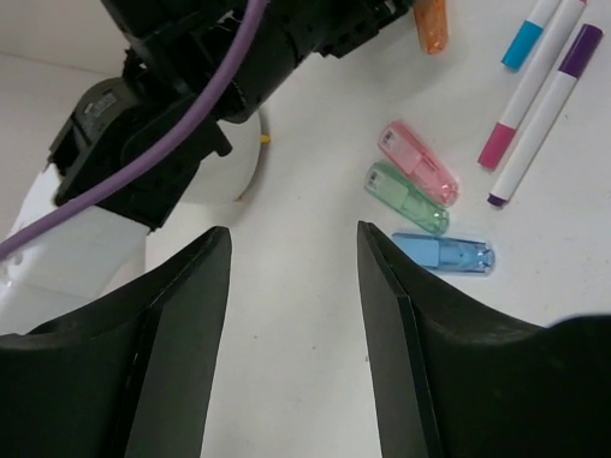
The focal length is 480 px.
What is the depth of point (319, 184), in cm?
46.9
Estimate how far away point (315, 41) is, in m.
0.30
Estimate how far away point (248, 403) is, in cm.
52.1
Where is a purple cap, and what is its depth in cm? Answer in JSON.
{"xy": [576, 60], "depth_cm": 28.0}
